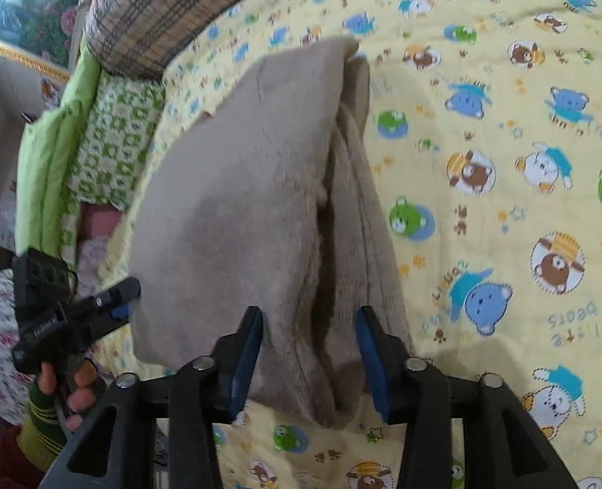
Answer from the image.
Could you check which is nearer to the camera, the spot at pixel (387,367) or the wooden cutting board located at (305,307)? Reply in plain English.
I can't see the wooden cutting board here.
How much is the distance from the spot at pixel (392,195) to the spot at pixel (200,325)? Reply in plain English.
The segment joining the spot at pixel (392,195) and the spot at pixel (200,325) has a length of 143 mm.
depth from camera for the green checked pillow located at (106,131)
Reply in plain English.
The depth of the green checked pillow located at (106,131) is 495 mm.
